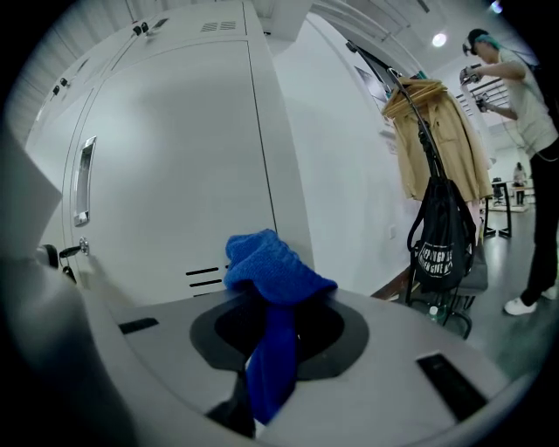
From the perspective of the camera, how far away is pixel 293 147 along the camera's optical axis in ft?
0.397

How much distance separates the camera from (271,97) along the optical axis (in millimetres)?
115

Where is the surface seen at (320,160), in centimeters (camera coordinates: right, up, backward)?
(20.3, 30.9, -62.8)

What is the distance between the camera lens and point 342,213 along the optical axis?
668mm

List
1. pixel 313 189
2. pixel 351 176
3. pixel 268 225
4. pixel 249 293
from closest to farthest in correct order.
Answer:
pixel 249 293 → pixel 268 225 → pixel 313 189 → pixel 351 176

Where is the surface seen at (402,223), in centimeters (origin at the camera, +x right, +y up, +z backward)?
(102.1, -2.9, -88.7)

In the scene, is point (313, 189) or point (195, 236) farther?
point (313, 189)

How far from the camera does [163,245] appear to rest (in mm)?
91

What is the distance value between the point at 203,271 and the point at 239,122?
141 millimetres

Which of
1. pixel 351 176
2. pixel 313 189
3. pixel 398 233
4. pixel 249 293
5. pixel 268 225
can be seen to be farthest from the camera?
pixel 398 233

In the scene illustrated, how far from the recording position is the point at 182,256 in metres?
0.095

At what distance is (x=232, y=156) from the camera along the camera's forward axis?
107mm

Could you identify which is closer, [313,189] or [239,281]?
[239,281]

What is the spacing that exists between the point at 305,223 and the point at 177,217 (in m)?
0.114

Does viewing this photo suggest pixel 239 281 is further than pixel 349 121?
No

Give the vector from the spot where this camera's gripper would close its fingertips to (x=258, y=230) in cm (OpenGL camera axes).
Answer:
(-1.3, 4.5, -0.7)

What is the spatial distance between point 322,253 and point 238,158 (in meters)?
0.615

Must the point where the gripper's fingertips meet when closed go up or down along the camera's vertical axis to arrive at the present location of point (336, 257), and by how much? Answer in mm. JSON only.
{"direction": "down", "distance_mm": 141}

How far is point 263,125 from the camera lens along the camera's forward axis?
0.372ft

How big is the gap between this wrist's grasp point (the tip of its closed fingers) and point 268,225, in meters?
0.049

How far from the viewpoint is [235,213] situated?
0.108 m

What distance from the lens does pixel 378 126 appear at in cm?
80.6

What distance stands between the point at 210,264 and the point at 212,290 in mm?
25

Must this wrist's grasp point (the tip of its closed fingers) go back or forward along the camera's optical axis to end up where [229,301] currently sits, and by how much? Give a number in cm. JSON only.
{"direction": "back", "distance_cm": 3.9}

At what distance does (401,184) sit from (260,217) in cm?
134.6

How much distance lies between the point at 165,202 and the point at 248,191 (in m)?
0.074

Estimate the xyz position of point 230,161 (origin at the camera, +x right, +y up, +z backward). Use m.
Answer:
(-0.045, 0.051, -0.106)
